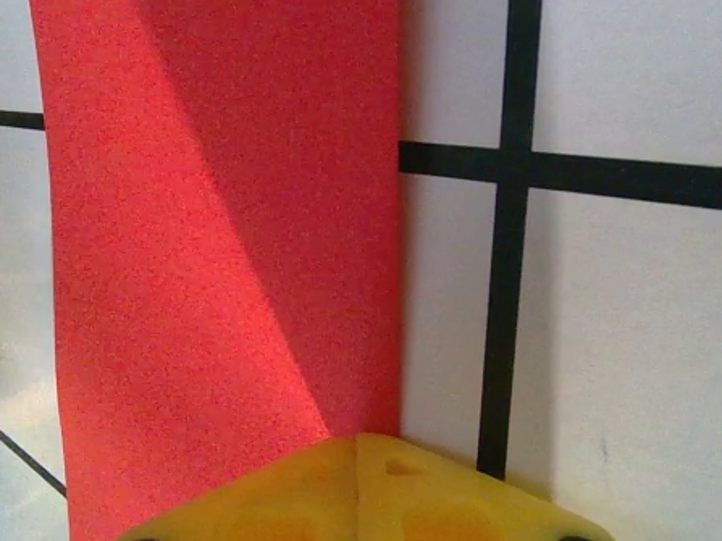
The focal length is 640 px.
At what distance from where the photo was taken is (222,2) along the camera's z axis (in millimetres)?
94

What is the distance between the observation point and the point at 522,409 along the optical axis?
78mm

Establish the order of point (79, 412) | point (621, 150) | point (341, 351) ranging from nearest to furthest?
1. point (621, 150)
2. point (341, 351)
3. point (79, 412)

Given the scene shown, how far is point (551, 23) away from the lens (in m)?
0.066

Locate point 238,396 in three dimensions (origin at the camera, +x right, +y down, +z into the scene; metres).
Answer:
(-0.022, 0.022, 0.112)

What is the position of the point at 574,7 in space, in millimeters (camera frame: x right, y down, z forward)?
(22, -27, 64)

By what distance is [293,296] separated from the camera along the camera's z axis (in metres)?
0.098

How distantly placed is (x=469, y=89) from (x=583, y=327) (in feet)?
0.098

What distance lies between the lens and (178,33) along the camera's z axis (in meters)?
0.103

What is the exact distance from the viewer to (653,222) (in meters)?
0.064

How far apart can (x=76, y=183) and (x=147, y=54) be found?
0.129 ft

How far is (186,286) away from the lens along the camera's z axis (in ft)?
0.380

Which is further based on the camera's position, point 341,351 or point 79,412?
point 79,412

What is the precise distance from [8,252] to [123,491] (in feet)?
0.239

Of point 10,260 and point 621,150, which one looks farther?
point 10,260

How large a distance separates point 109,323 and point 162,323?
2.1 cm

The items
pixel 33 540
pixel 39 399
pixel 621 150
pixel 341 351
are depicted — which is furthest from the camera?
pixel 33 540

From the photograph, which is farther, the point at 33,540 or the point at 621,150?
the point at 33,540

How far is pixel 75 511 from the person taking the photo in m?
0.166

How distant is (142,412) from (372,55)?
0.093 metres

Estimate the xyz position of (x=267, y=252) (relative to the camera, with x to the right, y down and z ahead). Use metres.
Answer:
(-0.015, -0.003, 0.100)

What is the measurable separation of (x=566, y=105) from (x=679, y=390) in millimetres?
31

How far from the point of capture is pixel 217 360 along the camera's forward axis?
11.4cm
